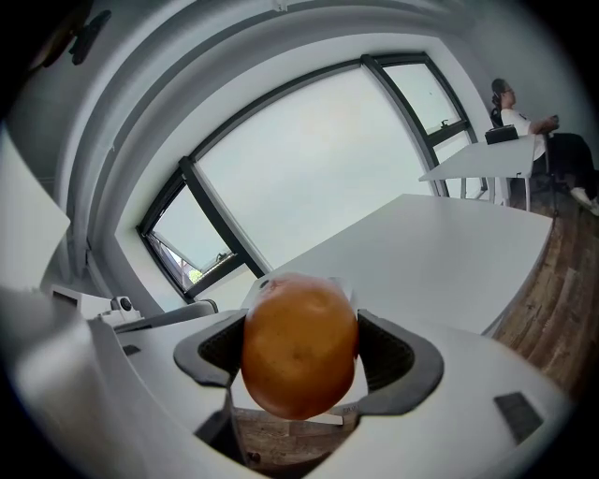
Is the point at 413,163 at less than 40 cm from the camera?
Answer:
Nope.
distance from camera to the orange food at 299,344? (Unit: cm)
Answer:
Close to 6.5 cm.
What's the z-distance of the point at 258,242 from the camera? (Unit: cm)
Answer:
It's about 107.1 cm away.
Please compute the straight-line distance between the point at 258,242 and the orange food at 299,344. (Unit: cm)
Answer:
They're about 105.8 cm apart.
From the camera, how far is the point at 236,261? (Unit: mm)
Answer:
I'd say 1034 mm.
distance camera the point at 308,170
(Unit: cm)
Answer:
Its depth is about 91.7 cm.
